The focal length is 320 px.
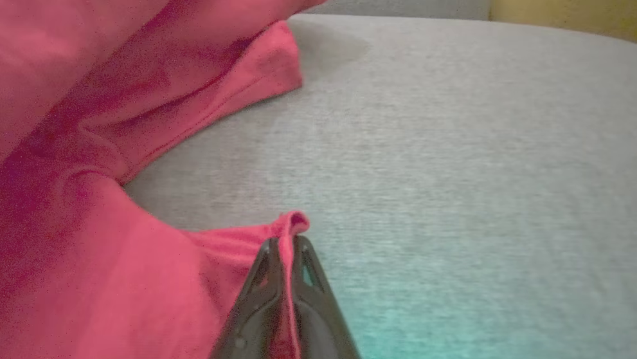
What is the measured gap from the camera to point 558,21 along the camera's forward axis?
0.370 metres

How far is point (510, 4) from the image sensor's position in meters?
0.407

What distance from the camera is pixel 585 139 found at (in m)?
0.151

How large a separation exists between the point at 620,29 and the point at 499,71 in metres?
0.296

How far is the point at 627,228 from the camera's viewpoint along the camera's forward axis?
4.79 inches

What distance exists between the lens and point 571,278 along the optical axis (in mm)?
100

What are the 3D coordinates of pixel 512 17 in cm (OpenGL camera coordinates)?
(22.0, 18.3, -40.7)

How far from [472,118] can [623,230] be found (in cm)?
6.8

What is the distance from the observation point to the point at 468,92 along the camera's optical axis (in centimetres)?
16.0

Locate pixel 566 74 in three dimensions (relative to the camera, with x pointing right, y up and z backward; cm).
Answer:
(13.4, 5.6, -19.1)

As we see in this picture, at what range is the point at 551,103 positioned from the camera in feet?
0.548

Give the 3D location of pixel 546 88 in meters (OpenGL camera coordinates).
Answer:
(0.114, 0.045, -0.176)

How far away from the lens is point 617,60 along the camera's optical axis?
21.7cm

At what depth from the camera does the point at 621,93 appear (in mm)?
188
